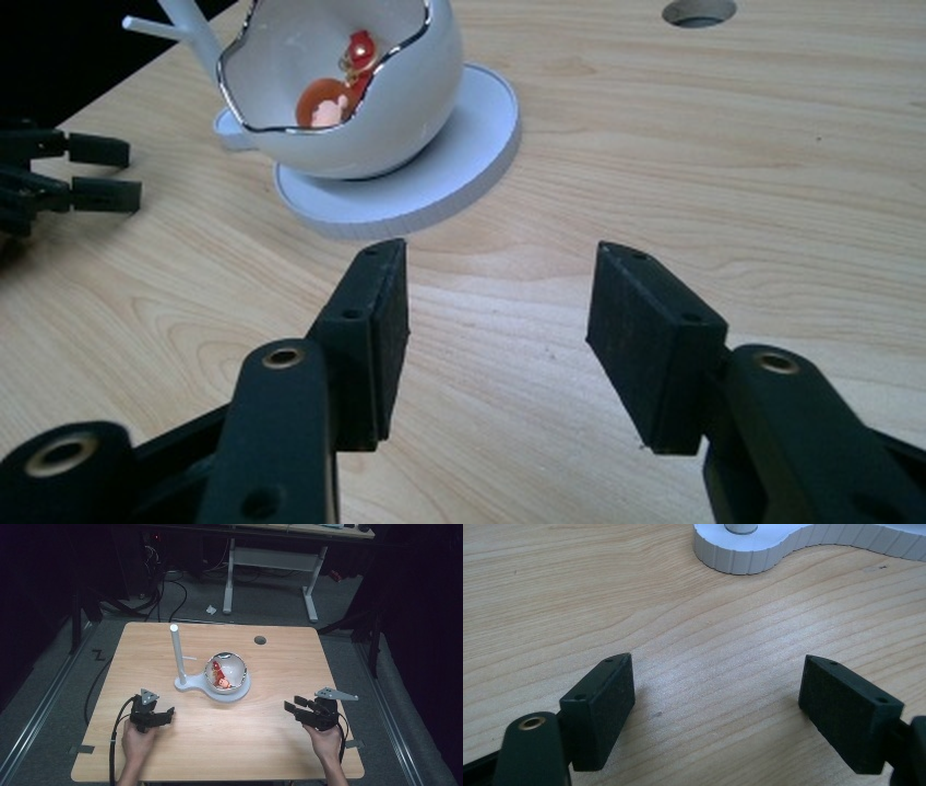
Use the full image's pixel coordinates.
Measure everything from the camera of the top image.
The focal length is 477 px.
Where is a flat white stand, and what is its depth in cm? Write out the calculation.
Position in the image: (438, 172)
Endpoints: (303, 220), (519, 109)
Span in the image = √((519 − 303)² + (220 − 109)²) = 243 px
True span ≈ 14.9 cm
Depth = focal length × true span ÷ span in the image = 477 × 14.9 ÷ 243 = 29.2 cm
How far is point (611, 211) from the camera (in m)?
0.25
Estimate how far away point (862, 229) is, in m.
0.21
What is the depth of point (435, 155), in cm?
28.9
